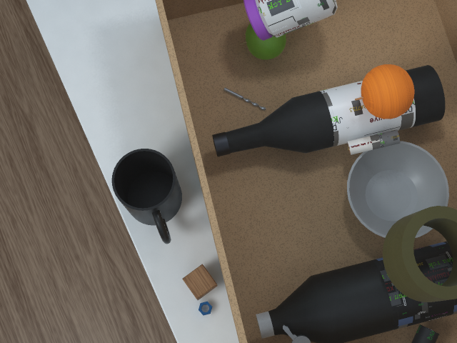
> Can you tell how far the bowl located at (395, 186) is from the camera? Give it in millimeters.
918 mm.
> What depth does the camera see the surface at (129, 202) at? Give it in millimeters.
Roughly 918 mm.
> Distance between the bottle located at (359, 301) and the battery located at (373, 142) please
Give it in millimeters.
They're about 206 mm apart.
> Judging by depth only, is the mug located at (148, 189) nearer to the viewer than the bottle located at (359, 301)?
no
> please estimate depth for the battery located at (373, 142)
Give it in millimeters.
Its depth is about 875 mm.
